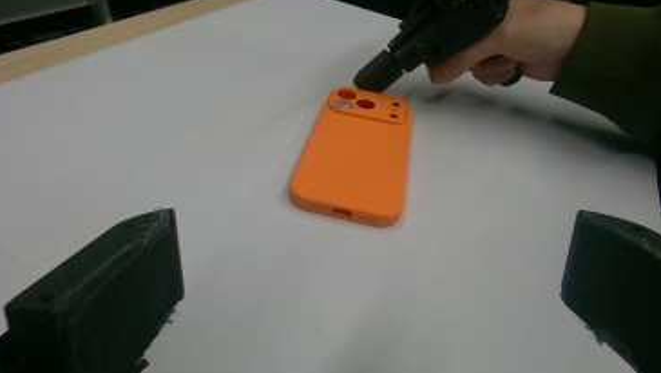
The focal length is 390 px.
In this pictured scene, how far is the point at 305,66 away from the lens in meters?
0.404

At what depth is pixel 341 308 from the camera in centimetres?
20.5

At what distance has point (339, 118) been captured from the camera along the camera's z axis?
1.043 ft

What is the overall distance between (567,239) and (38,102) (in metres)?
0.404

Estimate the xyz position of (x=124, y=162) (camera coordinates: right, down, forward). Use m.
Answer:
(-0.140, -0.017, 0.269)

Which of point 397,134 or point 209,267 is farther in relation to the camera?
point 397,134

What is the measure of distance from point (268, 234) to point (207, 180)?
6.3 centimetres

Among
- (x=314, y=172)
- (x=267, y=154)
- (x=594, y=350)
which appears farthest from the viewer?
(x=267, y=154)

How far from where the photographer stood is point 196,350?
7.08 inches

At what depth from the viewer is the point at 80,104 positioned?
1.031 ft

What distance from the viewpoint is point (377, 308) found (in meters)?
0.207

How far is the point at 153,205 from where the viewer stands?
0.243m

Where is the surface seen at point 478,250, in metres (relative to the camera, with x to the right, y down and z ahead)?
(0.094, 0.041, 0.246)

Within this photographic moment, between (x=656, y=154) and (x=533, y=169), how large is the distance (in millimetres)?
137

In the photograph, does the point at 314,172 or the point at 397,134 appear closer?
the point at 314,172

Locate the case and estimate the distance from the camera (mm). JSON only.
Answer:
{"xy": [357, 158], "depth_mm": 282}

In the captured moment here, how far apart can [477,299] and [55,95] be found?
0.349 meters

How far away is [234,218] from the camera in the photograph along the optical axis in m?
0.243
